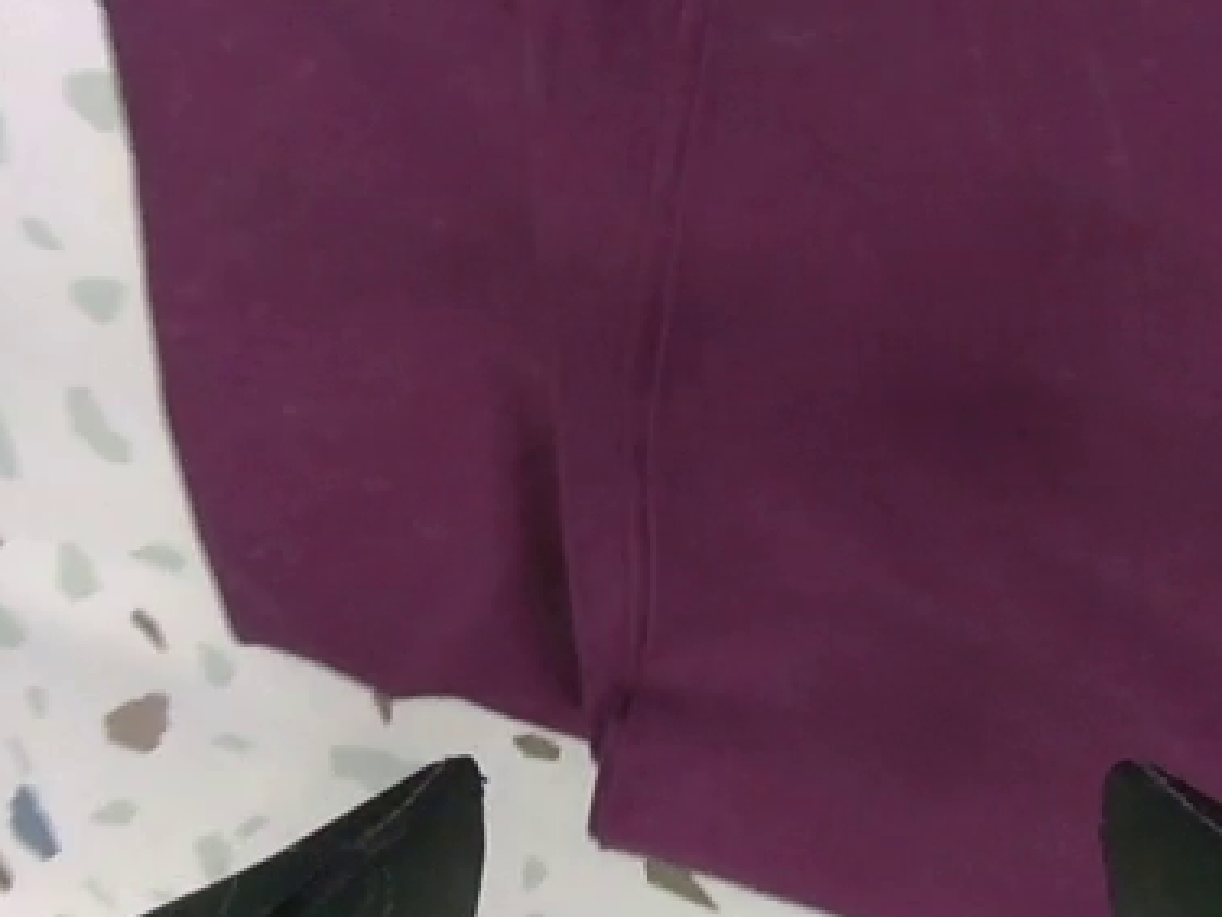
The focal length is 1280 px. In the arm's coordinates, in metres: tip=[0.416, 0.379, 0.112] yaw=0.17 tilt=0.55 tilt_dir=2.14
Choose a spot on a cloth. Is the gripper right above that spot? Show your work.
Cloth: at (895, 330)
Spot straight below the gripper: (889, 602)
Gap right in the image ≈ 0.002 m
Gap up in the image ≈ 0.044 m
Image right, in the arm's axes = (cos(yaw), sin(yaw)) = (cos(0.17), sin(0.17)) = (0.986, 0.169)
Image up, in the arm's axes = (-sin(yaw), cos(yaw)) = (-0.169, 0.986)
Move = gap right * image right + gap up * image up = 0.002 * (0.986, 0.169) + 0.044 * (-0.169, 0.986) = (-0.005, 0.044) m
New position = tip + move = (0.416, 0.379) + (-0.005, 0.044) = (0.411, 0.423) m
Length of the move = sqrt((-0.005)^2 + 0.044^2) = 0.044 m
Lined up (within 0.02 m)? 0.044 >= 0.02, so no
